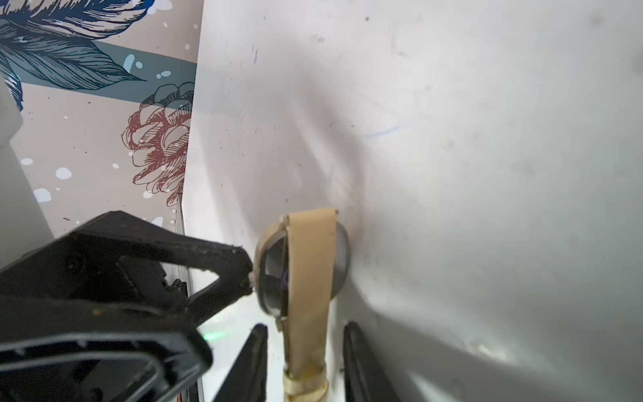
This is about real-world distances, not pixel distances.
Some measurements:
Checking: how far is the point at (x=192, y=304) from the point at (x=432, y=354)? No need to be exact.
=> 94mm
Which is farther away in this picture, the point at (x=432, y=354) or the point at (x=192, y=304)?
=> the point at (x=192, y=304)
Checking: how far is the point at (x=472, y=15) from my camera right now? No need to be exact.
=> 61mm
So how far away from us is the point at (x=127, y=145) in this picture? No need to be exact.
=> 496mm
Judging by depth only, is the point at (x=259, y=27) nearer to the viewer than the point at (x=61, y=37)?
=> yes
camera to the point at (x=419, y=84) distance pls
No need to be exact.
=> 73mm
